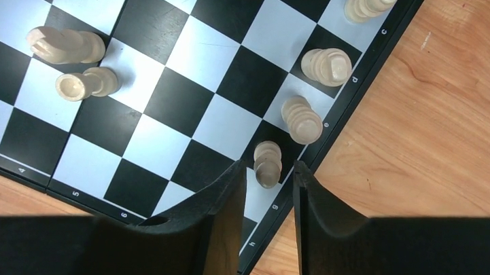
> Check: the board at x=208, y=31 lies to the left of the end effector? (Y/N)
Y
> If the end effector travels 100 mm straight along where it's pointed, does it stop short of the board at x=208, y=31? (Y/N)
N
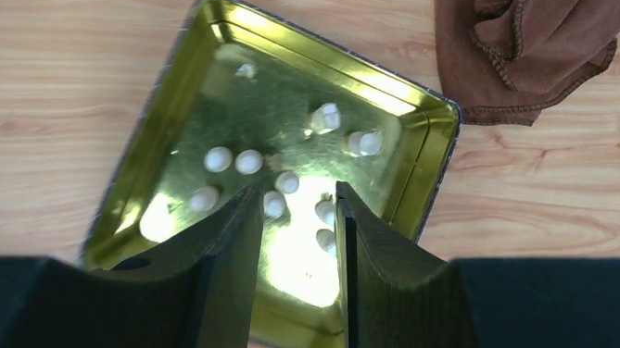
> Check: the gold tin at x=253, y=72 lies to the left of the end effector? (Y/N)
Y
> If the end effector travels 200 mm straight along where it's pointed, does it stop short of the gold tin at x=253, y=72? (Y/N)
N
